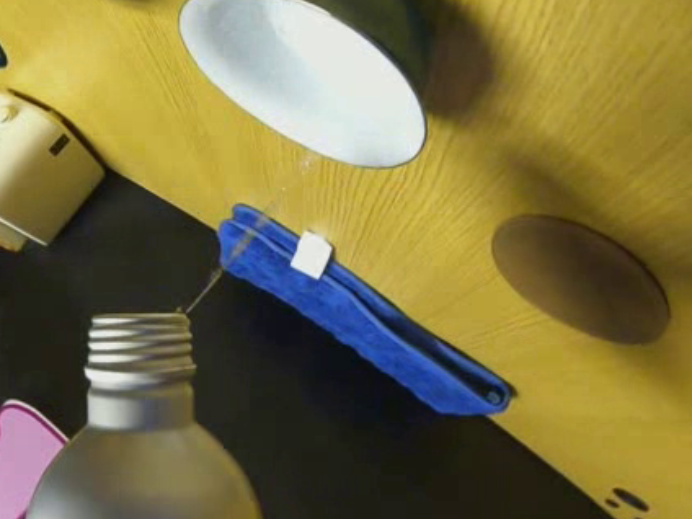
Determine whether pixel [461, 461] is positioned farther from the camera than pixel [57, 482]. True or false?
true
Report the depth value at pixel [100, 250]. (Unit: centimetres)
64.5 cm
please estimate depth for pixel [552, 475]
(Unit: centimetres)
54.7 cm
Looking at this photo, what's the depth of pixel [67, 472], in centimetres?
9.1 cm
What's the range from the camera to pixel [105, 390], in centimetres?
10.0 cm
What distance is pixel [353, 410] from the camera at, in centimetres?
55.8 cm
